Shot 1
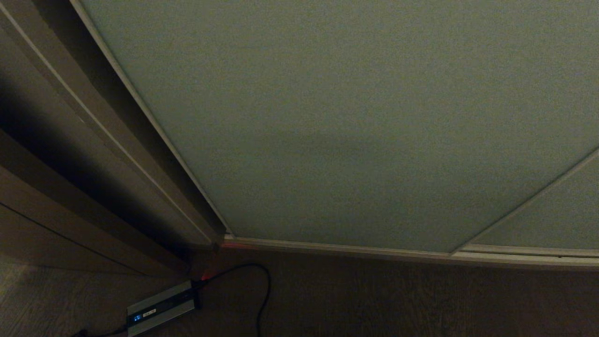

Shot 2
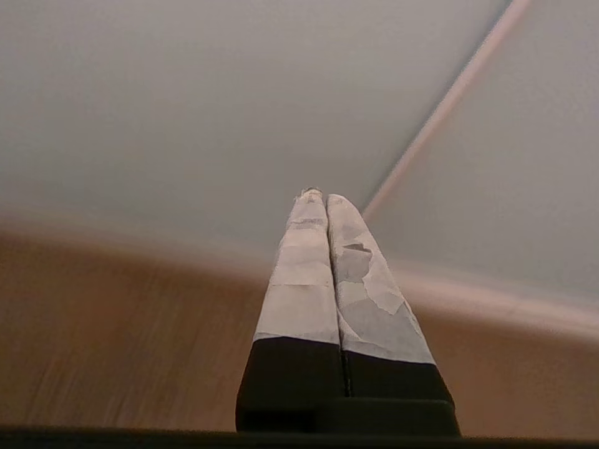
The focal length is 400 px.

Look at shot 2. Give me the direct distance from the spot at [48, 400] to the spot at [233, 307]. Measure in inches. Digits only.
15
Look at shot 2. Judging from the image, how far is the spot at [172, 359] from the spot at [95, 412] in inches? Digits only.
6
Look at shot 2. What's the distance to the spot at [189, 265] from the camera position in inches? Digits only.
35
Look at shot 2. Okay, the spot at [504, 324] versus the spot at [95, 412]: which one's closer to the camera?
spot at [95, 412]
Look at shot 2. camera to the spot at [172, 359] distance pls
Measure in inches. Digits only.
32
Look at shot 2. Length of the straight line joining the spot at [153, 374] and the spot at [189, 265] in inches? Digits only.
9
